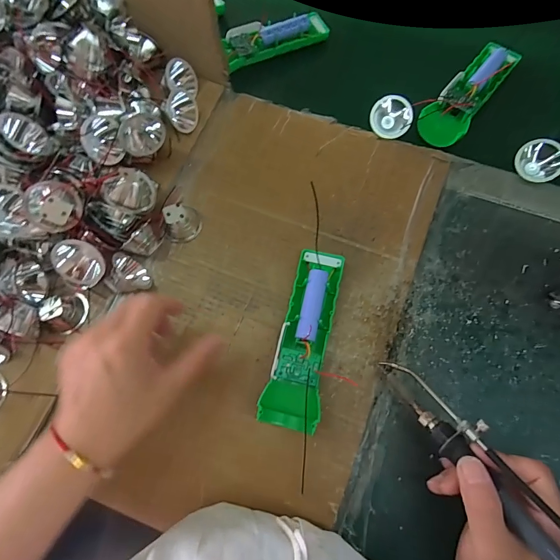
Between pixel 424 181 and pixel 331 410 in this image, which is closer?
pixel 331 410

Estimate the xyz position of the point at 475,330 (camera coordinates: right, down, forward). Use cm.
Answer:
(18.2, 4.7, 32.9)

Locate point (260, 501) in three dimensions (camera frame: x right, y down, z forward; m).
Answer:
(-0.017, 0.186, 0.297)

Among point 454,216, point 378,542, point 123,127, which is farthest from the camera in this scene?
point 454,216

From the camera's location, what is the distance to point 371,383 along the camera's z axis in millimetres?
320

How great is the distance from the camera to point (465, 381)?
0.32 metres

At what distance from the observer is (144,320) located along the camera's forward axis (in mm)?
248

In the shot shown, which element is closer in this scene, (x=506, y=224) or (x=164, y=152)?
(x=506, y=224)

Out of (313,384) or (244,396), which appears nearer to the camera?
(313,384)

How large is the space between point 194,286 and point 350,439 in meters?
0.20

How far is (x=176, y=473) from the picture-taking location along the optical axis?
304 millimetres

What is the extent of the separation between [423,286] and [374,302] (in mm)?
52

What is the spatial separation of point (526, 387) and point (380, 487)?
15.6cm

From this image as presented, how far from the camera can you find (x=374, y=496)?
11.84 inches

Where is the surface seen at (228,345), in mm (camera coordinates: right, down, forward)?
(-49, 62, 338)

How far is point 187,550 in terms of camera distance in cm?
22.1

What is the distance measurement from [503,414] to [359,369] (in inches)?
5.05

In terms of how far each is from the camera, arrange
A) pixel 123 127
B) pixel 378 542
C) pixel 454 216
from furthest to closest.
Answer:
1. pixel 454 216
2. pixel 123 127
3. pixel 378 542

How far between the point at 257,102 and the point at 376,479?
40.2cm

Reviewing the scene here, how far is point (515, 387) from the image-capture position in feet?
1.03

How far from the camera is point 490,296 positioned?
0.33 m

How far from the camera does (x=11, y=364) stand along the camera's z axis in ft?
1.06
